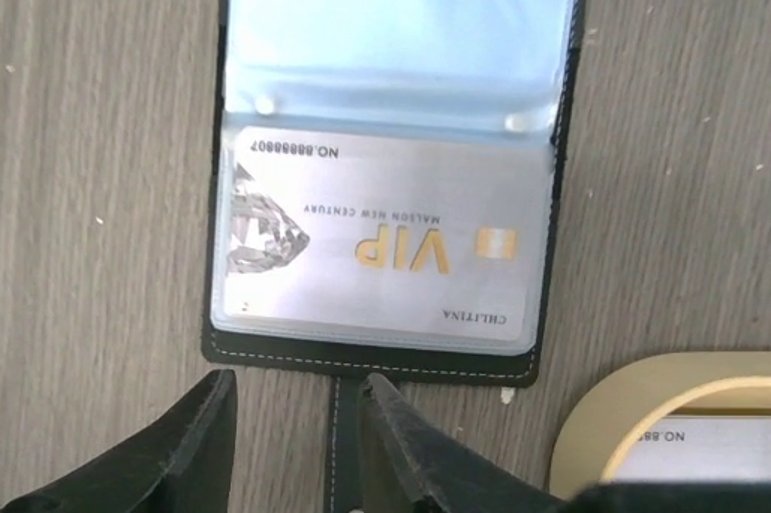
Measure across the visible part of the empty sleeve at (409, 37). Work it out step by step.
True span ~ 9.5 cm
Edge pixels: (228, 37), (568, 37)
Span in pixels = 568 - 228 = 340 px
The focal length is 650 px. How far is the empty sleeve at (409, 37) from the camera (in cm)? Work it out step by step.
Depth = focal length * true span / span in pixels = 650 * 9.5 / 340 = 18.2 cm
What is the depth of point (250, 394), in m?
0.206
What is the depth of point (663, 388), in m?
0.162
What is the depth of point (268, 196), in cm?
18.4
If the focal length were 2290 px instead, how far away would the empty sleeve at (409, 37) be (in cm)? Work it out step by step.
Depth = focal length * true span / span in pixels = 2290 * 9.5 / 340 = 64.0 cm
